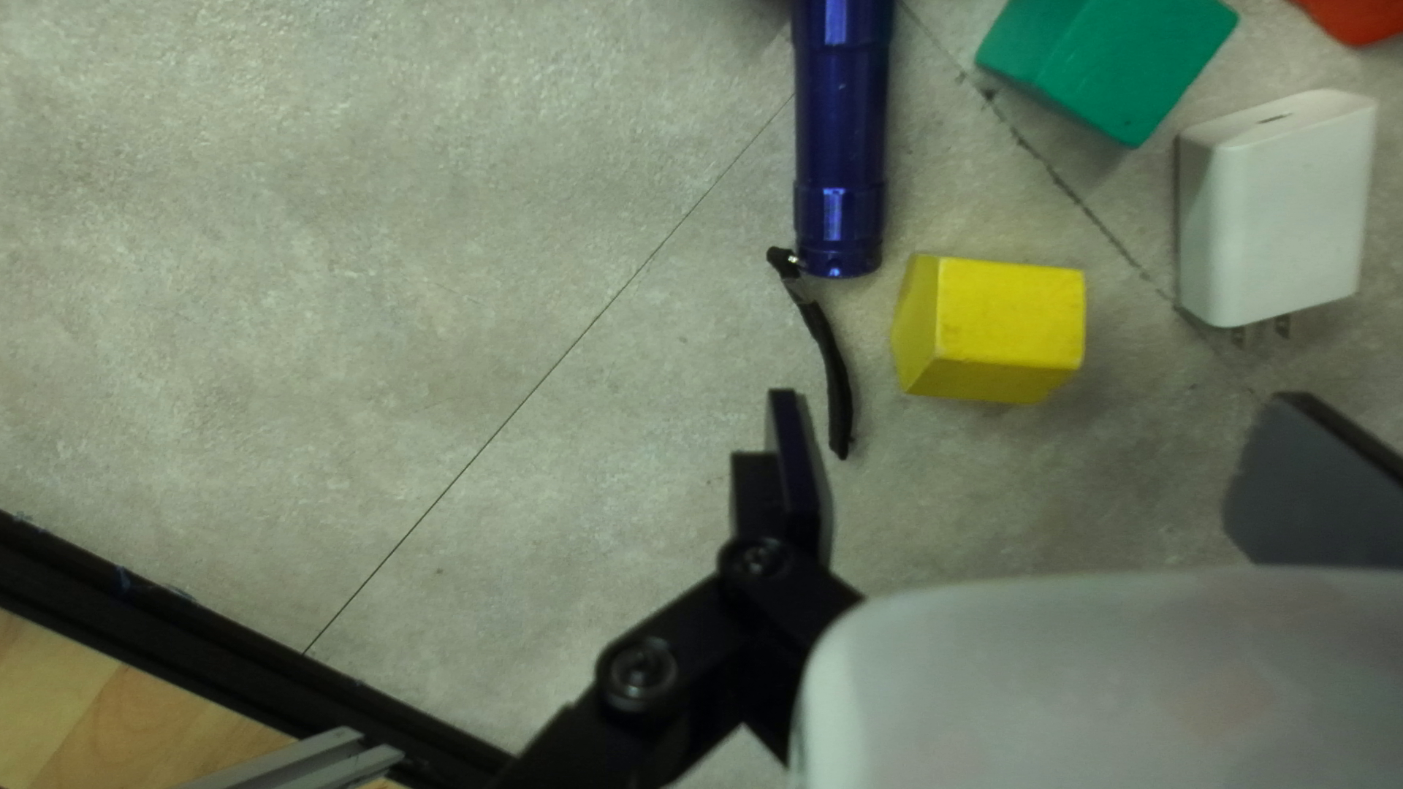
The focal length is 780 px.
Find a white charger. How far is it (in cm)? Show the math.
Location: (1274, 207)
Endpoints: (1274, 100), (1274, 318)
Size in pixels = 318 - 100 = 218 px
Physical size ≈ 5.8 cm
Depth = focal length × physical size / size in pixels = 780 × 5.8 / 218 = 20.8 cm
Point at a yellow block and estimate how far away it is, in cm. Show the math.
Location: (990, 329)
Endpoints: (892, 322), (1084, 340)
Size in pixels = √((1084 - 892)² + (340 - 322)²) = 193 px
Physical size ≈ 5.1 cm
Depth = focal length × physical size / size in pixels = 780 × 5.1 / 193 = 20.6 cm
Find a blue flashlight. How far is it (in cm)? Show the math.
Location: (839, 139)
Endpoints: (796, 139), (886, 139)
Size in pixels = 886 - 796 = 90 px
Physical size ≈ 2.2 cm
Depth = focal length × physical size / size in pixels = 780 × 2.2 / 90 = 19.1 cm
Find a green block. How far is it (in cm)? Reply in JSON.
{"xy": [1108, 59], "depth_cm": 16.7}
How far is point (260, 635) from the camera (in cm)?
29.7
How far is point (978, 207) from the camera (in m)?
0.223
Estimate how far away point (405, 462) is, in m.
0.261
